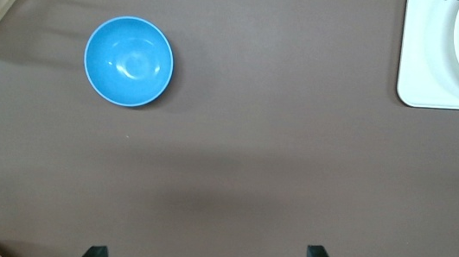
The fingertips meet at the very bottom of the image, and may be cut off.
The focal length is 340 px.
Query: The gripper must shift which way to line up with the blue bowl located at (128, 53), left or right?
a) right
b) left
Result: b
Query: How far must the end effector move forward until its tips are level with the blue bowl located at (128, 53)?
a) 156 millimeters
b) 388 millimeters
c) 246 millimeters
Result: b
